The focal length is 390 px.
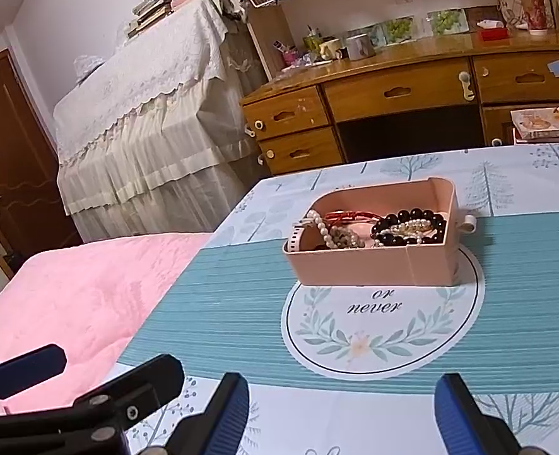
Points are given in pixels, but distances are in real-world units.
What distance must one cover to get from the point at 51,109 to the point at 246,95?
2.329 m

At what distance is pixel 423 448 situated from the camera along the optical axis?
0.214 metres

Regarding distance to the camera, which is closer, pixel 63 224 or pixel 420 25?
pixel 420 25

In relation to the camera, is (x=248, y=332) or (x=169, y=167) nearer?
(x=248, y=332)

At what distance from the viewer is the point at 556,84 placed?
85.3 cm

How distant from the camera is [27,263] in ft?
5.662

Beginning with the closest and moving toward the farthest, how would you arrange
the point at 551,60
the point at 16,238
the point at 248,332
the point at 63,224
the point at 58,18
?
the point at 248,332 → the point at 551,60 → the point at 58,18 → the point at 16,238 → the point at 63,224

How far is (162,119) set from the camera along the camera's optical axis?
5.191ft

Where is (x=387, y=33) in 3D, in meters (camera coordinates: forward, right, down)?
(1.509, 0.435, -0.875)

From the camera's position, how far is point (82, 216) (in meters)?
2.265

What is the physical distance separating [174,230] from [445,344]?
169.8cm

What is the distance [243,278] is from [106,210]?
184.5cm

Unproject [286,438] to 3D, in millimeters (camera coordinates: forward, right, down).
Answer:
(269, 1, 163)

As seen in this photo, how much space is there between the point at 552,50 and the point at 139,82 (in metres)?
1.673

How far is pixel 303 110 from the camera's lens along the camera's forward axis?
132.7cm

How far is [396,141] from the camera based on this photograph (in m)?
1.482

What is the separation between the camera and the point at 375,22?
150.3cm

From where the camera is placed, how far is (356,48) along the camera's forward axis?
128.5 cm

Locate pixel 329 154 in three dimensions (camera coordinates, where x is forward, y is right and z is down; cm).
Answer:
(139.5, 17.6, -26.9)

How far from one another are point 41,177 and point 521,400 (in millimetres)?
3726

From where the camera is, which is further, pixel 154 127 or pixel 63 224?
pixel 63 224

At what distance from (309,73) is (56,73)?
2335 mm

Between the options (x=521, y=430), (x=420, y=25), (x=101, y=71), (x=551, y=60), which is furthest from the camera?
(x=101, y=71)
